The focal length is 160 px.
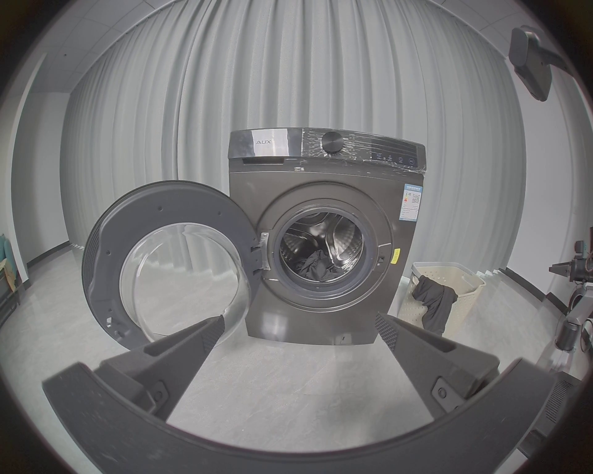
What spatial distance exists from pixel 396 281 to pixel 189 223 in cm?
64.9

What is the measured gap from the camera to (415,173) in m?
0.386

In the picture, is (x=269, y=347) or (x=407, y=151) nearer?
(x=407, y=151)

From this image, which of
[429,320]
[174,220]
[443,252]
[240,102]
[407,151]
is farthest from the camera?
[443,252]

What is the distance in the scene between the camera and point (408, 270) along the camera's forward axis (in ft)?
3.655

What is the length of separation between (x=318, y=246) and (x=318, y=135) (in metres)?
0.520

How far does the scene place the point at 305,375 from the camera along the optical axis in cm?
51.4

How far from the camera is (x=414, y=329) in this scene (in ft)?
0.212

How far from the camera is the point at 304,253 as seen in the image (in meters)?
0.805

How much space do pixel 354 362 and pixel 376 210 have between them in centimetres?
63.6

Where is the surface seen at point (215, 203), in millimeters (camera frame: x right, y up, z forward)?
(-182, 73, 334)

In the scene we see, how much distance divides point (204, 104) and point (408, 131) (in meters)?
1.350

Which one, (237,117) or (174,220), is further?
(237,117)

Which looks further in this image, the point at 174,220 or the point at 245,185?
the point at 245,185

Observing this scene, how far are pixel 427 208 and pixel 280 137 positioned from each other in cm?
114.1

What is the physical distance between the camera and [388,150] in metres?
0.375

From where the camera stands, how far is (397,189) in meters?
0.409

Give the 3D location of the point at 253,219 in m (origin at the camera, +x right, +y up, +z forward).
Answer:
(-0.132, 0.052, 0.480)

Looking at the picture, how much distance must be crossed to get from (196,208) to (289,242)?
535 mm

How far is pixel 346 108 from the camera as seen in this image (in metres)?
0.793

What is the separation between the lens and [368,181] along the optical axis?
0.411m

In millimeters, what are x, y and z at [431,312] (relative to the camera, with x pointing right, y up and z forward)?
(532, -302, 476)

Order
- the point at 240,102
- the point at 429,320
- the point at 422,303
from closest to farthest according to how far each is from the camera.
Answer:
the point at 429,320, the point at 422,303, the point at 240,102
